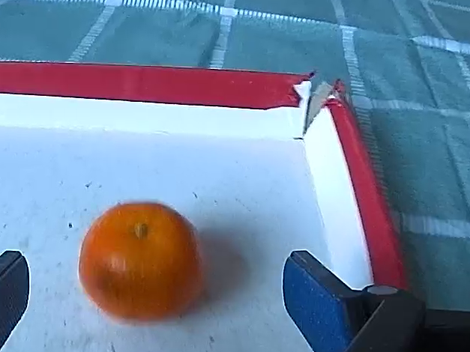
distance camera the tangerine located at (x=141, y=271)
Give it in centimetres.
17.2 cm
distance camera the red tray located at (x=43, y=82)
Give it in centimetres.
26.9 cm
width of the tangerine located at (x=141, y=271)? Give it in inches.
1.6 in
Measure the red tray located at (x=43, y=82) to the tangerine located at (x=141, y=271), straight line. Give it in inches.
5.0 in
